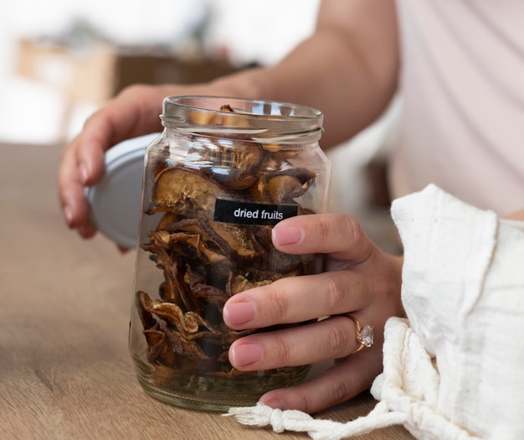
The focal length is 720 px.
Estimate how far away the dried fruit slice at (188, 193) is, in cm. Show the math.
Edges: (153, 188), (225, 194)
Actual span: about 4.7 cm
Span in pixels = sqrt((225 - 153)^2 + (194 - 188)^2) = 72 px
Distance = focal length * actual span / span in pixels = 720 * 4.7 / 72 = 47.0 cm
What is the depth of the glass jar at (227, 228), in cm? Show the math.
Edges: (247, 99), (219, 412)
Actual span: about 21.0 cm
Span in pixels = sqrt((247 - 219)^2 + (412 - 99)^2) = 314 px
Distance = focal length * actual span / span in pixels = 720 * 21.0 / 314 = 48.2 cm
